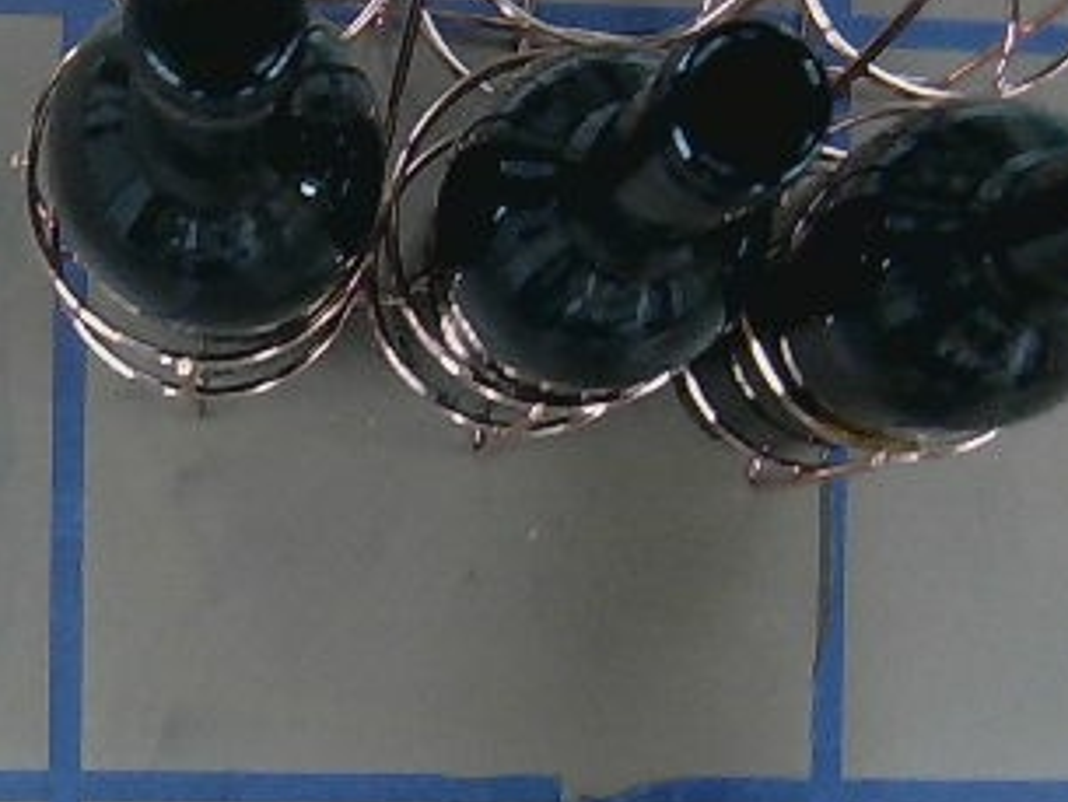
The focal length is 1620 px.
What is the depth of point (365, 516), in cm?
50.0
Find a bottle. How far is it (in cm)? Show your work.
Pixel: (232, 225)
Edge pixels: (67, 243), (344, 52)
Size in pixels = sqrt((344 - 67)^2 + (243 - 52)^2) = 336 px
Actual size ≈ 7.0 cm
Distance = focal length * actual size / size in pixels = 1620 * 7.0 / 336 = 33.8 cm
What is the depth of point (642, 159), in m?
0.270
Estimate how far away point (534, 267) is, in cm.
33.6
